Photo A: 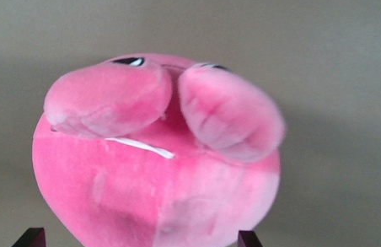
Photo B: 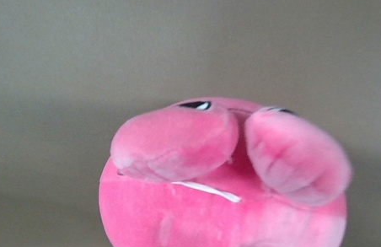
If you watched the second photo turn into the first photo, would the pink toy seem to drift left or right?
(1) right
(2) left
(2) left
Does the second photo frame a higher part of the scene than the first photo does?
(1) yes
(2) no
(1) yes
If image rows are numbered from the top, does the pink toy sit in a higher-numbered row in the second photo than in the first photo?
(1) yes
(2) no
(1) yes
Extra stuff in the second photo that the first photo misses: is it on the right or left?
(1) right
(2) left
(2) left
